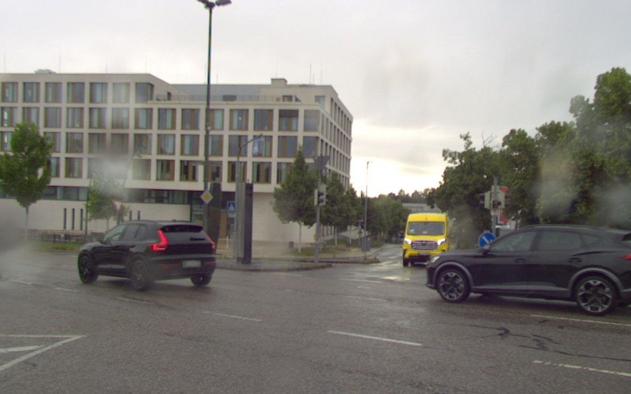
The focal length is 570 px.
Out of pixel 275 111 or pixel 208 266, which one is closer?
pixel 208 266

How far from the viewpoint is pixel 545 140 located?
48741mm

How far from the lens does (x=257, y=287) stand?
48.6 feet

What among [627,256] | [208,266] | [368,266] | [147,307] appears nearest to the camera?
[627,256]

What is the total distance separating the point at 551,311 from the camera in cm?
1016

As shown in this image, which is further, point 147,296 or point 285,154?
point 285,154

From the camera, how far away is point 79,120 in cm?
7857

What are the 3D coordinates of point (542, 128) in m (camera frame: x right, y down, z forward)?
(20.12, -5.87, 50.28)

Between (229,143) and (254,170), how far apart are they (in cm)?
480

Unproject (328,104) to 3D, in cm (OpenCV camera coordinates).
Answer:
(180, -1229, 7981)

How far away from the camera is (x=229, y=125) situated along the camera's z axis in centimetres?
7439

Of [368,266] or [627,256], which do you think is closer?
[627,256]

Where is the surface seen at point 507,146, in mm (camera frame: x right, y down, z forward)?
(17006, -4280, 50280)

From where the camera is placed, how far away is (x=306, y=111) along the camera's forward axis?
238 ft

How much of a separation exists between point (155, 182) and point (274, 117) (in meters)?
17.9

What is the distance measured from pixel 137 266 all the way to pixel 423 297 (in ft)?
21.4

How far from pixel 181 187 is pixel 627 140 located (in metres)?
55.4

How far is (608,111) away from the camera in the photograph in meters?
32.5

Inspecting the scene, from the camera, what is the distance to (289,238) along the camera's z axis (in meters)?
73.0

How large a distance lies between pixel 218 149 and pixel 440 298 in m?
64.8

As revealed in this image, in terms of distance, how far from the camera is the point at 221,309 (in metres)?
10.7

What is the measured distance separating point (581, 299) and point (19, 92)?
8501 cm

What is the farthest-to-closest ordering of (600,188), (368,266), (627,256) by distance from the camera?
(600,188) > (368,266) > (627,256)
